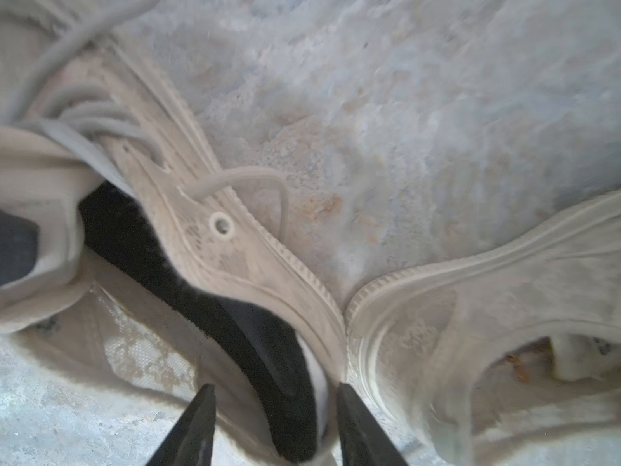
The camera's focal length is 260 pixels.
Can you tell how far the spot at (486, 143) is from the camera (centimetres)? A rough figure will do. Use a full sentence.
The camera is separated from the spot at (486, 143) by 19 centimetres.

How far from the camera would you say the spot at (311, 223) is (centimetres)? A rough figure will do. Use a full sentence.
In this image, the depth of the spot at (311, 223) is roughly 18 centimetres.

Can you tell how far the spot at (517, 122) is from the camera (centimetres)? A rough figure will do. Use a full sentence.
The z-distance from the camera to the spot at (517, 122) is 19 centimetres.

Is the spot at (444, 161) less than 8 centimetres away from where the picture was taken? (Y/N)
N

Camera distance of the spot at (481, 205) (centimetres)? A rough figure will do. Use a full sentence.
The distance between the lens and the spot at (481, 205) is 19 centimetres.

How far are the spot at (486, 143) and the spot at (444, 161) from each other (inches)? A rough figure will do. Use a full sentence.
A straight line from the spot at (486, 143) to the spot at (444, 161) would be 1 inch long.

